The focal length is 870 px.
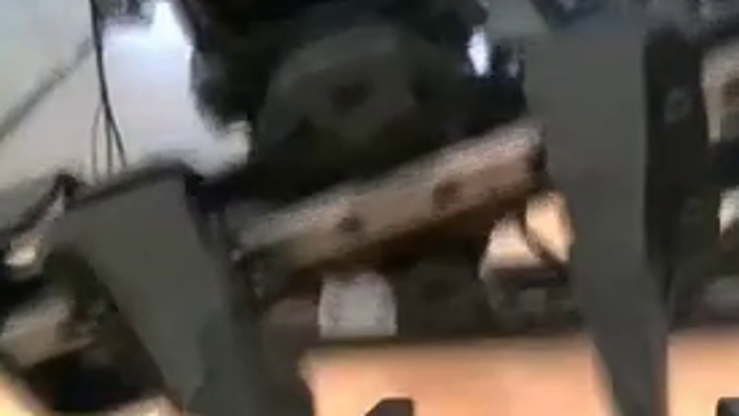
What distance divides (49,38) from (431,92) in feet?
13.921

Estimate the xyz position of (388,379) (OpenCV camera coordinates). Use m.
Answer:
(0.013, 0.108, 0.540)

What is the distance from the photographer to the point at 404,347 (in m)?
0.566

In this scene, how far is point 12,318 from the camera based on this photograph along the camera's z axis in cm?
18.5

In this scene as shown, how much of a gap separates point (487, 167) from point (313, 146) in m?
0.035

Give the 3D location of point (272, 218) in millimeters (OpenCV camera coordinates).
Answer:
(-19, 3, 182)

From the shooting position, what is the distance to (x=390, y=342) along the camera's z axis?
1.865 ft

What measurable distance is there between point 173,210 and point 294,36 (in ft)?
0.148

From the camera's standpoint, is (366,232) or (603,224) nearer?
(603,224)

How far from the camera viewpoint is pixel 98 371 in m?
0.200

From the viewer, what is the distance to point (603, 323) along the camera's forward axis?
12.2 centimetres

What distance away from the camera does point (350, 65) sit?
0.172 metres

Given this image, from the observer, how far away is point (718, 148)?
0.180 meters

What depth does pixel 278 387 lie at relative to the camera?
0.466 ft

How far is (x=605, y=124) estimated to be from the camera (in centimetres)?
14.2

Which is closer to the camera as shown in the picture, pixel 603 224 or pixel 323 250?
pixel 603 224

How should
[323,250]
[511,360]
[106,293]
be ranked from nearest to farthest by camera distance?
1. [106,293]
2. [323,250]
3. [511,360]

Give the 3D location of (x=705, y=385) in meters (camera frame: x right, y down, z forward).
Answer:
(0.204, 0.107, 0.501)

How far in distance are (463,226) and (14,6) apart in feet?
15.882

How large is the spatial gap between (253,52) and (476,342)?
410 mm

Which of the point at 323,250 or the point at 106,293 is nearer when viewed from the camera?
the point at 106,293

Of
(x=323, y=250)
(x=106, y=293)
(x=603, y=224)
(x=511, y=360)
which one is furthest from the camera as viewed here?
(x=511, y=360)

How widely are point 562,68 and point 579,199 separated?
26 millimetres
